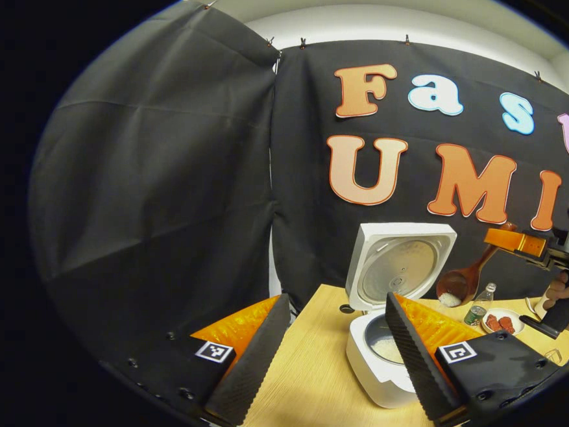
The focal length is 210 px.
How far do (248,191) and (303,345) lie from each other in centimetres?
64.0

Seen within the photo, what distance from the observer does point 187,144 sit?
0.55 meters

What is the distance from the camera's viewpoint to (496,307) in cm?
39.7

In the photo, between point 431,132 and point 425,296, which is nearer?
point 431,132

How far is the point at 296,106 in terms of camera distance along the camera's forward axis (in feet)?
2.60

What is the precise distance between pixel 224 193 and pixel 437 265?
26.55 inches

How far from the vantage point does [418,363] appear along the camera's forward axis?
0.06m

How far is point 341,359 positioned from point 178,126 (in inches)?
33.36

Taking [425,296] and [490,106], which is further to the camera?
[425,296]

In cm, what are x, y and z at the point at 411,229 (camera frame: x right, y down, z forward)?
(21.0, 3.1, 29.8)

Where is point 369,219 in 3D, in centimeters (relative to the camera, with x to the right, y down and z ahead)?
(31.2, 2.4, 71.9)

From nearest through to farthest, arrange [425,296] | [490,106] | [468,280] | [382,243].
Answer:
[468,280]
[382,243]
[490,106]
[425,296]

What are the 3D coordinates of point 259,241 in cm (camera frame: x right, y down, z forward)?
(-11.2, 13.9, 90.6)

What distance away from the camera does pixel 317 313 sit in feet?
2.07

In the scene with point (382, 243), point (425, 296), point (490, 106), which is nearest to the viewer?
point (382, 243)

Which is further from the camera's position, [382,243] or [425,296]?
[425,296]

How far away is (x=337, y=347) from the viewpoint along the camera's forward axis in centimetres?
45.5

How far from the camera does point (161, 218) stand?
504 millimetres

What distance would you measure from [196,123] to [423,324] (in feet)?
2.33

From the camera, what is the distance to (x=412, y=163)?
596mm

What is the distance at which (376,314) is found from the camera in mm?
406

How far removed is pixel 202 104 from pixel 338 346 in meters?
0.92

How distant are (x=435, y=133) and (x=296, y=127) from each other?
55.3cm
